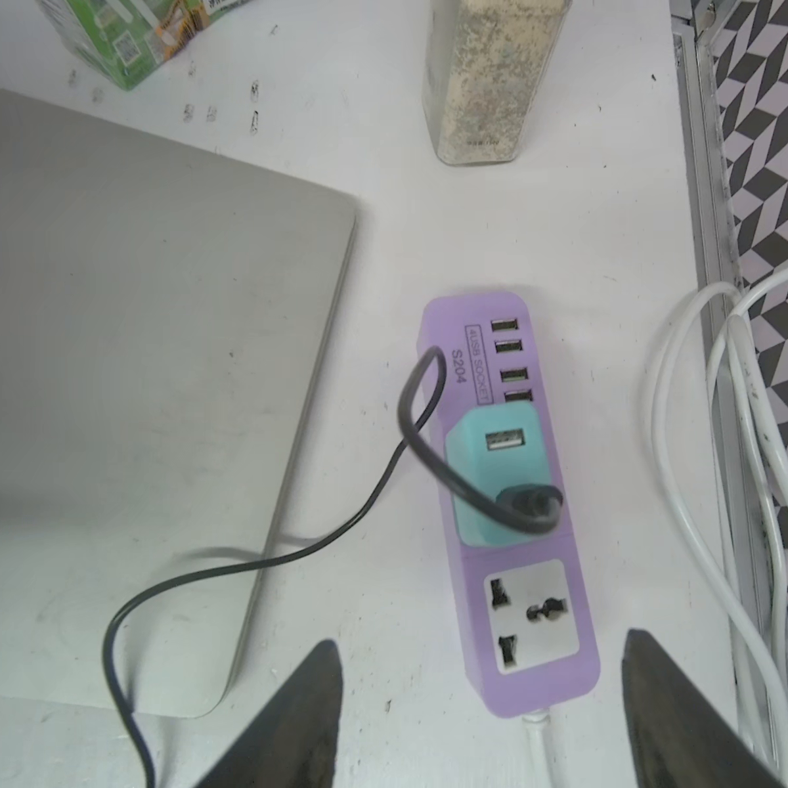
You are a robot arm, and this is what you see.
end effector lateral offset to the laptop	Left by 0.171 m
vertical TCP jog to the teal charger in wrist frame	Up by 0.015 m
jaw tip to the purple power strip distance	0.138 m
